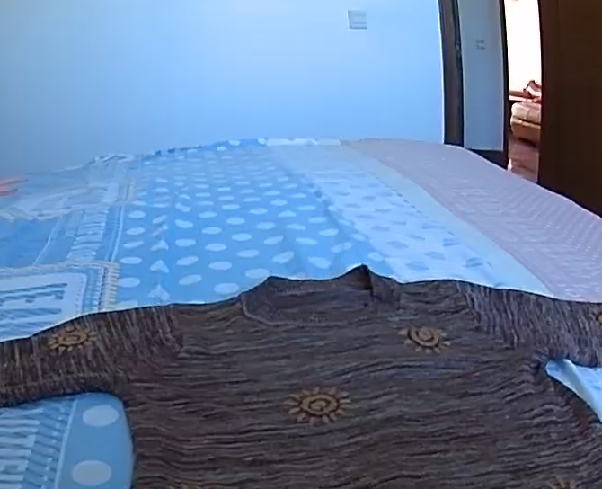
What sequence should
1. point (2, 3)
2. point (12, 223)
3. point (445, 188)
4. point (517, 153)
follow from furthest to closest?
point (517, 153) > point (2, 3) > point (445, 188) > point (12, 223)

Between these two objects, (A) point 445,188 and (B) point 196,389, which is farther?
(A) point 445,188

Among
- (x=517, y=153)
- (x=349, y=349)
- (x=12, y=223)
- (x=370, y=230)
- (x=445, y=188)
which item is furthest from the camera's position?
(x=517, y=153)

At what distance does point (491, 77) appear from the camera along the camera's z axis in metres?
3.884

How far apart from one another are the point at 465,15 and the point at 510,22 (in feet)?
1.527

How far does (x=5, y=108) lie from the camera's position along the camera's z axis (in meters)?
2.048

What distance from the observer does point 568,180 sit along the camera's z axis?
2718mm

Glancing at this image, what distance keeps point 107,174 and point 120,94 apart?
1.037m

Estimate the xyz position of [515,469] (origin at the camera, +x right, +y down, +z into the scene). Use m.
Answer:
(0.161, 0.145, 0.348)

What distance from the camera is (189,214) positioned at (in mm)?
912

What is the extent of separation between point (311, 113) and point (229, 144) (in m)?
0.924

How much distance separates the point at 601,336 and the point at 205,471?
453 millimetres

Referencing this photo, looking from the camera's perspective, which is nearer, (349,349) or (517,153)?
(349,349)

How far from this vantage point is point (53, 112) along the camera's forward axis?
211.0 cm

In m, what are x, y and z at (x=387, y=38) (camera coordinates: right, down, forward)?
(0.437, -0.949, 2.395)

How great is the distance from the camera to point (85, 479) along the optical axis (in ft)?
1.084

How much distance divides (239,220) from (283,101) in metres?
1.596

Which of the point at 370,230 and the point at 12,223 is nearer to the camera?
the point at 370,230

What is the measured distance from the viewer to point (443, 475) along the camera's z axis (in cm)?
34.3

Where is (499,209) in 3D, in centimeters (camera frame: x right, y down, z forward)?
(36.2, -7.7, 95.8)

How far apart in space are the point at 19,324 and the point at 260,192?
1.867 ft

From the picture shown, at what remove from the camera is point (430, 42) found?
2.447m

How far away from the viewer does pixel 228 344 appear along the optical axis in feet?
1.676
